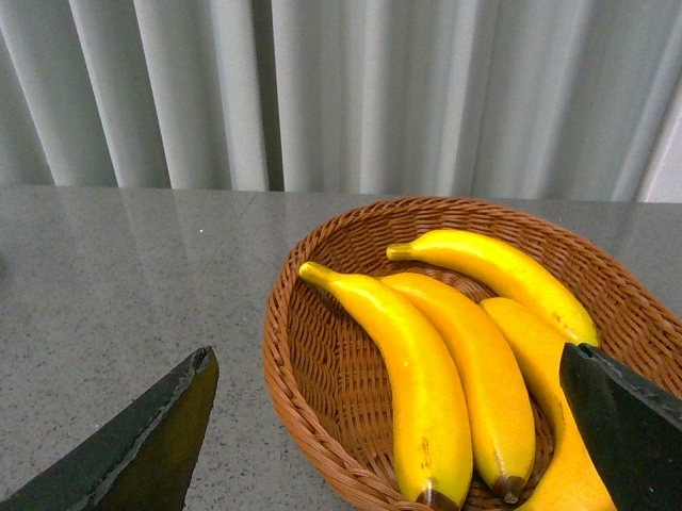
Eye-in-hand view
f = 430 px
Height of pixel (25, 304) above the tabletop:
0.0 inches.
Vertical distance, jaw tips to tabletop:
6.3 inches.
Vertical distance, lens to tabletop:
9.0 inches.
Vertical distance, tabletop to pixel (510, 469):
1.7 inches.
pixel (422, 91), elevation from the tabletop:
5.5 inches.
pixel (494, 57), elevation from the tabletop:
7.2 inches.
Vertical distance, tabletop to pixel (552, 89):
5.8 inches.
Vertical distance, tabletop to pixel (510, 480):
1.6 inches.
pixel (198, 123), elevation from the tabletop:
3.6 inches.
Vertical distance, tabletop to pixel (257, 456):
0.0 inches.
